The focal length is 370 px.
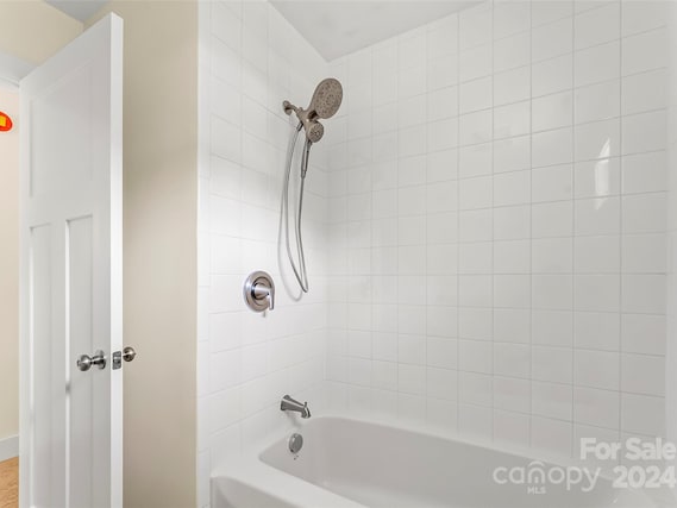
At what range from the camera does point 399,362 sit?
1.79 metres

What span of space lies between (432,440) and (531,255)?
0.90 m

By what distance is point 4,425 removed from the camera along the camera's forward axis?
2.30m

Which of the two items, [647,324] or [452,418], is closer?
[647,324]

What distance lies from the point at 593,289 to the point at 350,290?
103cm

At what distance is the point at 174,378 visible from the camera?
4.28 ft

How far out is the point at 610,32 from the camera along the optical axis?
55.6 inches

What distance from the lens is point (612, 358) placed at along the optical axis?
1.39 meters

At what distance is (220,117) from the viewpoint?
4.54ft

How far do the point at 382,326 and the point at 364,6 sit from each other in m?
1.47

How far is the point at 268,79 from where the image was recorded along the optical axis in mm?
1622

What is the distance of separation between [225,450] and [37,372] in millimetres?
794

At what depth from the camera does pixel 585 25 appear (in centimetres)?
145

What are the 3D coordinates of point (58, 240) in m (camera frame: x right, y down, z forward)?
(-1.02, -0.05, 1.31)

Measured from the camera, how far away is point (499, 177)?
5.20 ft

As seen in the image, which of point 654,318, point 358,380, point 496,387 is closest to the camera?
point 654,318

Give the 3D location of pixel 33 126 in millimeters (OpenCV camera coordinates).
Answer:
(-1228, -513, 1437)

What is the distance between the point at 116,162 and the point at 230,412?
97cm

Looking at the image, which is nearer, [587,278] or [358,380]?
[587,278]

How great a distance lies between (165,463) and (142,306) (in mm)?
580

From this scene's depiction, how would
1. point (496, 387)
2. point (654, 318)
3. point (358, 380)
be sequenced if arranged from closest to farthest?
1. point (654, 318)
2. point (496, 387)
3. point (358, 380)

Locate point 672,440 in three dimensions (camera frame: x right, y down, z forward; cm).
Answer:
(108, 60, 124)

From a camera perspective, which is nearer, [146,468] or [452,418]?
[146,468]
